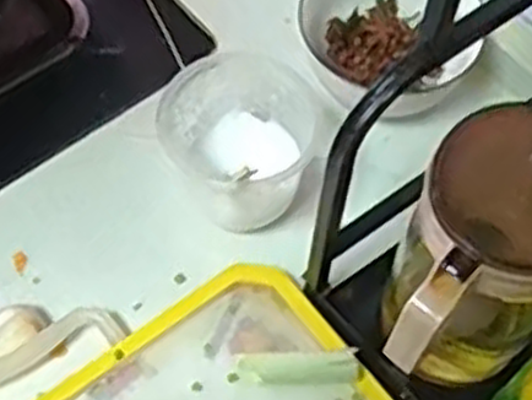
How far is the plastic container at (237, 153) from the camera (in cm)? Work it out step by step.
Opposite edges: (236, 51), (236, 233)
Physical size ≈ 10.9 cm
Size in the image = 233 - 51 = 182 px
Focal length ≈ 910 px
Distance = focal length · physical size / size in the image = 910 · 10.9 / 182 = 54.5 cm
